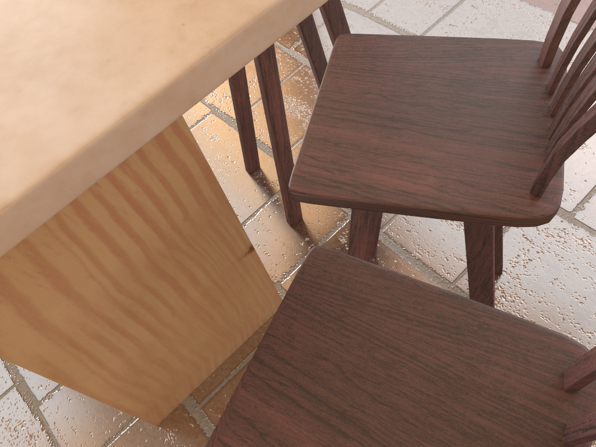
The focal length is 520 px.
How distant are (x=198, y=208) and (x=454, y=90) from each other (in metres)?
0.57

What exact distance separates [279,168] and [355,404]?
3.41 feet

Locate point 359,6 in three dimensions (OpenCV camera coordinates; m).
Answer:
(0.28, -1.01, 2.40)

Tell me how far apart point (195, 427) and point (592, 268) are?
1.29 meters

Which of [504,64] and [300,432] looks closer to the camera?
[300,432]

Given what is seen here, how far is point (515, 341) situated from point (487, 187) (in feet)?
0.80

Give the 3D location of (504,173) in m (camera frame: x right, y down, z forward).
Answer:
(0.32, -0.08, 0.81)

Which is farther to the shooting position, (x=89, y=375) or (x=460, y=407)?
(x=89, y=375)

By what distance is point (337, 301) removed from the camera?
0.75m

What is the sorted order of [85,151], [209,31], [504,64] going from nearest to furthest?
[85,151] → [209,31] → [504,64]

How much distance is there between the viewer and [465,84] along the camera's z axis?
0.91 m

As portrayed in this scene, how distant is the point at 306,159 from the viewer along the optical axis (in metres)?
0.89

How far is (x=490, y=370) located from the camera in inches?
26.0

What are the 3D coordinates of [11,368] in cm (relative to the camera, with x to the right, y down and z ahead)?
(-98, 49, 176)

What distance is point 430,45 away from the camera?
98 centimetres

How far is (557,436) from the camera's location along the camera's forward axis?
61 cm

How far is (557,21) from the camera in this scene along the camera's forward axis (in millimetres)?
832

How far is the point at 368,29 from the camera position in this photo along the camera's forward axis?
2.30 metres

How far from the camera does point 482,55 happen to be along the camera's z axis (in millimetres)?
940

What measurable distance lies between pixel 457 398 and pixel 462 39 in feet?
2.16

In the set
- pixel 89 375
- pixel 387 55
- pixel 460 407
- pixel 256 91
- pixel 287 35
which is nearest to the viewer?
pixel 460 407

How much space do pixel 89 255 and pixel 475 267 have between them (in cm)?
77
